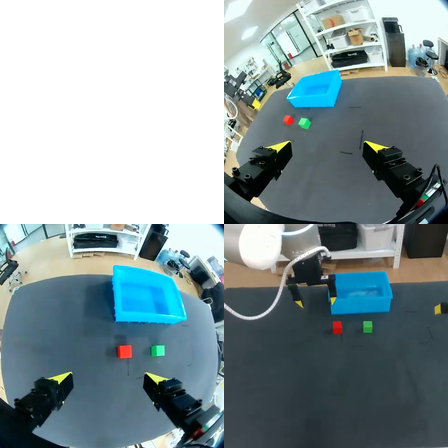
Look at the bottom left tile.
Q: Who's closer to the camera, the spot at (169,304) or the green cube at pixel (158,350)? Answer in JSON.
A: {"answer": "green cube at pixel (158,350)"}
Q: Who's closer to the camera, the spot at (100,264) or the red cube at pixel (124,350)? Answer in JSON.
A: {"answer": "red cube at pixel (124,350)"}
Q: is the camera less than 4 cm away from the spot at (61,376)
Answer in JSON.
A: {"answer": false}
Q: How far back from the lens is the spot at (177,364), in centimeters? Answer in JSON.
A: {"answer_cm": 28.0}
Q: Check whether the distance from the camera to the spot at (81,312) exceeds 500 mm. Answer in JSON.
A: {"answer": false}
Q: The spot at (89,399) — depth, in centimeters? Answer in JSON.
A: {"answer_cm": 22.4}
